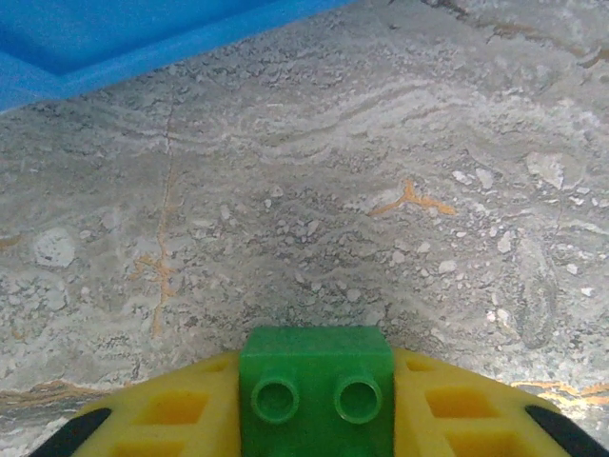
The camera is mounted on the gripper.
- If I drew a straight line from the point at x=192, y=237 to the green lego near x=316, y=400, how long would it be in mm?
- 49 mm
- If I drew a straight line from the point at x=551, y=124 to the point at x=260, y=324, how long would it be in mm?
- 89 mm
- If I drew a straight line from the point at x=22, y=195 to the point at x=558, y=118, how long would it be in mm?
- 137 mm
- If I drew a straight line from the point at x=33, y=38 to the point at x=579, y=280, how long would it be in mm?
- 123 mm
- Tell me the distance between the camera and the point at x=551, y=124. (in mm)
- 93 mm
